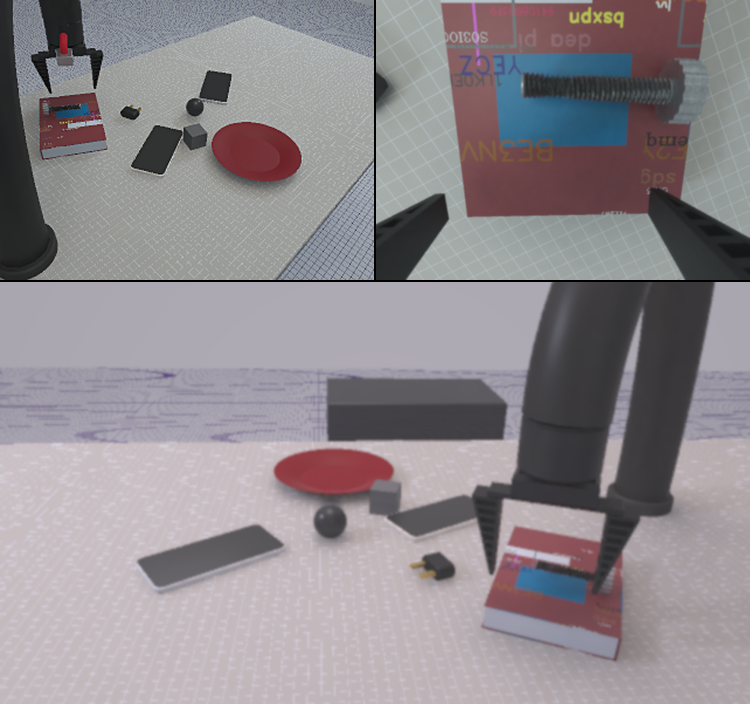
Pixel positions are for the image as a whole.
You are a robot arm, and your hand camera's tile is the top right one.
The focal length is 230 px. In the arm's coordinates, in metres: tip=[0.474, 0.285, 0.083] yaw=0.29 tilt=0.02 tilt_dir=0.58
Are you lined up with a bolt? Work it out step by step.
Bolt: at (669, 92)
Going straight down, the gripper lands at: (549, 179)
Offset right in the image ≈ 0.054 m
Offset up in the image ≈ 0.048 m
Image right, in the arm's axes = (cos(yaw), sin(yaw)) = (cos(0.29), sin(0.29)) = (0.958, 0.286)
Image up, in the arm's axes = (-sin(yaw), cos(yaw)) = (-0.286, 0.958)
Move = offset right · image right + offset up · image up = 0.054 · (0.958, 0.286) + 0.048 · (-0.286, 0.958) = (0.038, 0.061) m
Goal = tip + move = (0.474, 0.285) + (0.038, 0.061) = (0.512, 0.346) m
Length of the move = √(0.038² + 0.061²) = 0.072 m
Lined up (within 0.02 m)? 0.072 ≥ 0.02, so no
